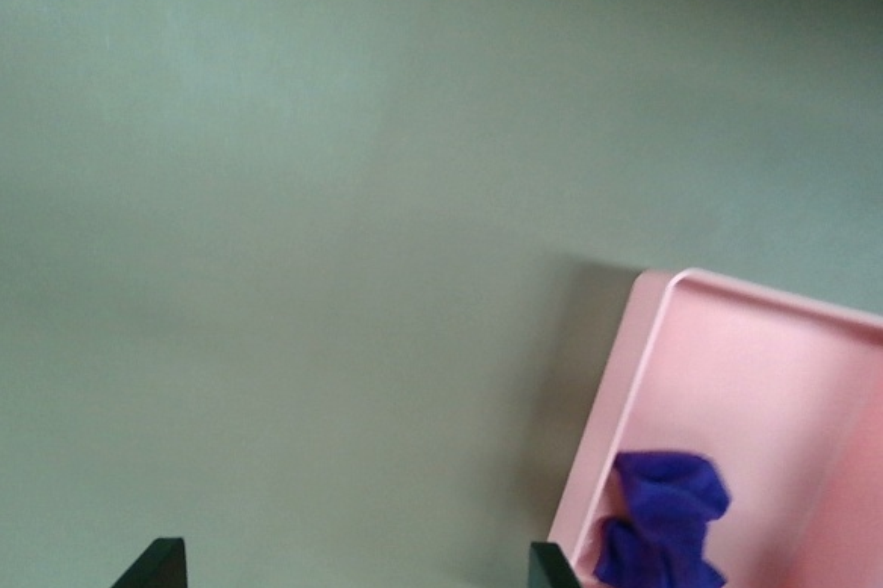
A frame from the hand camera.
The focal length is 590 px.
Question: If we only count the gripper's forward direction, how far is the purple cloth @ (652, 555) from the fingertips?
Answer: 33.1 centimeters.

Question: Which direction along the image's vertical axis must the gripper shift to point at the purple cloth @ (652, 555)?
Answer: Shift down.

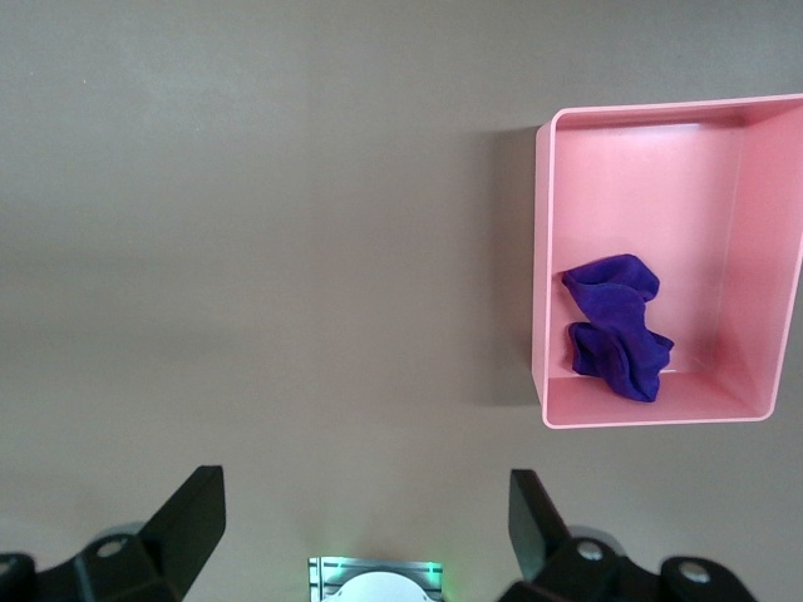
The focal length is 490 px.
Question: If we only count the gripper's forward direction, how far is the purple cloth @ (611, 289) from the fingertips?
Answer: 37.5 centimeters.

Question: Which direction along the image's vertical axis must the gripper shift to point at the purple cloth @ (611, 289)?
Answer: Shift up.

